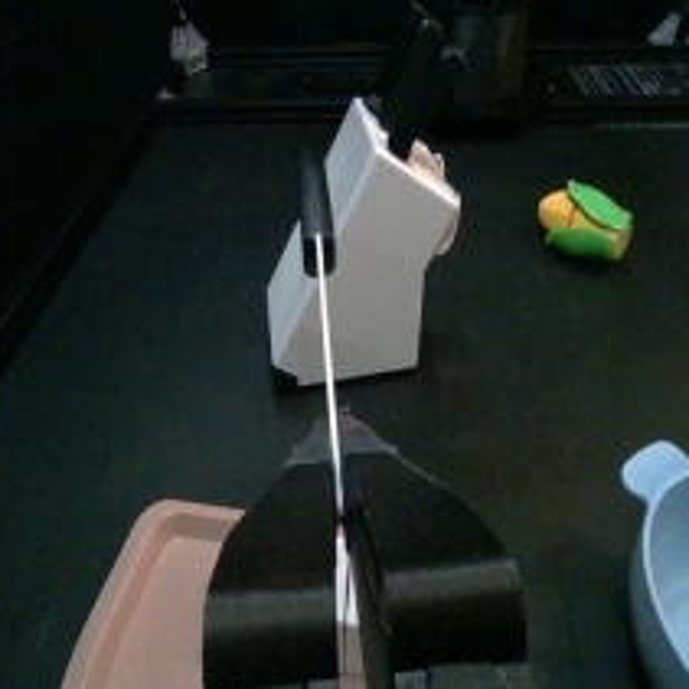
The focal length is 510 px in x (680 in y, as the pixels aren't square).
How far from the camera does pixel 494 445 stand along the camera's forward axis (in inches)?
13.23

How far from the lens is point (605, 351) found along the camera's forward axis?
0.392m

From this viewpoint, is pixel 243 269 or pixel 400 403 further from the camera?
pixel 243 269

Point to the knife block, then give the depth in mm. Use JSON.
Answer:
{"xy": [357, 246], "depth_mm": 319}

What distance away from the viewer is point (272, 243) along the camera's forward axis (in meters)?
0.488

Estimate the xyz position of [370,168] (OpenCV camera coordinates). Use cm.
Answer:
(1.5, -7.7, 30.0)

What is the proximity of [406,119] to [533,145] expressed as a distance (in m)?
0.373

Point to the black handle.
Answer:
(315, 213)

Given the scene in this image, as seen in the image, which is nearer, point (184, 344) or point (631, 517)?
point (631, 517)

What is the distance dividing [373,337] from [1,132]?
33.5cm

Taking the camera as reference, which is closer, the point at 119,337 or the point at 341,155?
the point at 341,155

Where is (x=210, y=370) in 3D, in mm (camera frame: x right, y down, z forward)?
(-101, 15, 383)

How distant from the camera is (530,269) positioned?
0.456 m

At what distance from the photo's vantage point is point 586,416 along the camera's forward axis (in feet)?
1.154

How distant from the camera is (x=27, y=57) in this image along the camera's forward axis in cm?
44.2

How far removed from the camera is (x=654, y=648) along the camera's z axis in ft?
0.724

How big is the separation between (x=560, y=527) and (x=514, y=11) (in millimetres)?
475

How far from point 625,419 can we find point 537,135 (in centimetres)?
35.8

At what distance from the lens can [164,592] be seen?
27.5cm
